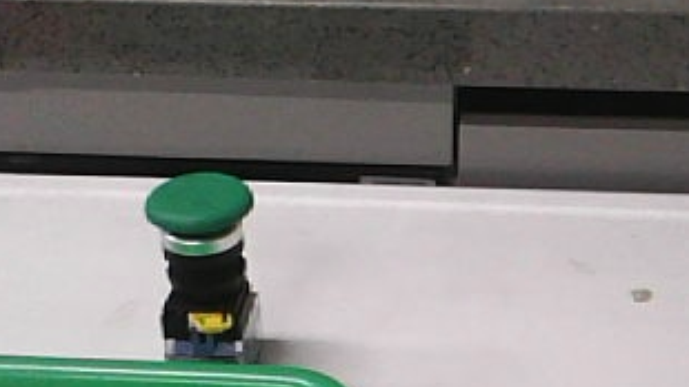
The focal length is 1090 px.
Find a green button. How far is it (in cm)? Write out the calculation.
Location: (194, 205)
Endpoints: (145, 204), (252, 204)
Span in the image = 252 - 145 = 107 px
Actual span ≈ 3.7 cm
Distance = focal length · actual span / span in the image = 1090 · 3.7 / 107 = 37.7 cm
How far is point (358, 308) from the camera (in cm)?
46.1
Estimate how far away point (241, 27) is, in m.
0.517
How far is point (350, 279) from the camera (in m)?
0.481
